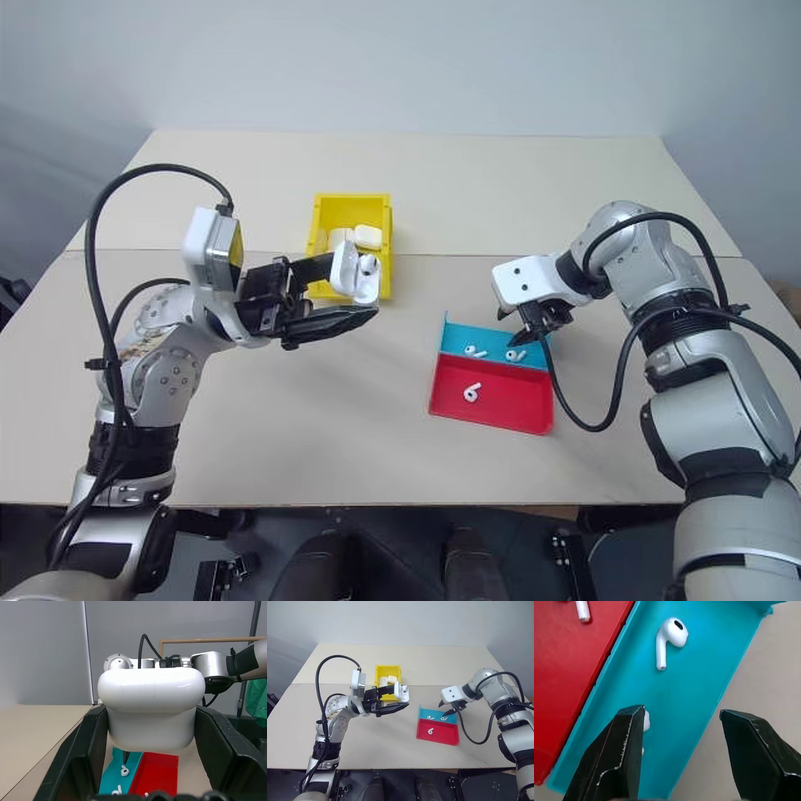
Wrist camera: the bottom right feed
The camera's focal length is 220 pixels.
Operator: Camera distance of the earbuds at (669, 637) (inches)? Number only.
Robot: 5.5
Operator: How far from the camera would you say the spot at (709, 649) is (inches)? Number only.
Robot: 6.0
Operator: Depth to the spot at (623, 744), please. (Unit: inches) Number only.
Robot: 2.6
Operator: What's the z-distance of the spot at (624, 729) from the camera (inches)? Number only.
Robot: 2.8
